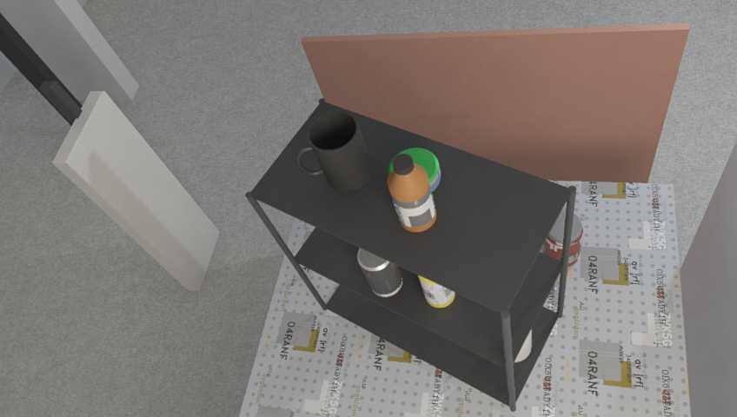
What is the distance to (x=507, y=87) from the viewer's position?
5.701ft

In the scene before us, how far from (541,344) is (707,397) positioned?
1.599 feet

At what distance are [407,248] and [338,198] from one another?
0.16 m

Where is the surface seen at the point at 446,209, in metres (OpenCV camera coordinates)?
(0.126, 0.002, 1.018)

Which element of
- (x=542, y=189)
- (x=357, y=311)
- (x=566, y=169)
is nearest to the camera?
(x=542, y=189)

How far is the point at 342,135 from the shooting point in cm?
107.9

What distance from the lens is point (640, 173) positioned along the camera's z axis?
1.95 metres

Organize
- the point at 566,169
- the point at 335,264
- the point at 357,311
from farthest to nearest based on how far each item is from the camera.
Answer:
the point at 566,169, the point at 357,311, the point at 335,264

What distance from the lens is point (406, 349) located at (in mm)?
1436

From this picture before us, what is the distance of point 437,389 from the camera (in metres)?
1.38

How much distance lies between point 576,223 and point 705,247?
1.533ft

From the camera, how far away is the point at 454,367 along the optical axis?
4.563 feet

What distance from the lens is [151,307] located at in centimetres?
267.3

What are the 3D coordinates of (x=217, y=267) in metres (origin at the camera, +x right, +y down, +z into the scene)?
(-0.653, 0.254, 2.713)

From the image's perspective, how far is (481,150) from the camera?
2.00 m

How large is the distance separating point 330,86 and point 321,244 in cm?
69.3

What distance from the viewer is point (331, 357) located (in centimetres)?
147.2

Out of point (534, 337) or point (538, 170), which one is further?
point (538, 170)

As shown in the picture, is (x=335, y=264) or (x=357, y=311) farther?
(x=357, y=311)

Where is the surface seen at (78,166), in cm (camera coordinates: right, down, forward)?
(-90.2, -13.1, 195.0)

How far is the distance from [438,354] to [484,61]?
2.559ft

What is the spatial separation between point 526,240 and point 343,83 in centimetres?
103.2

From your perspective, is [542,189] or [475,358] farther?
[475,358]
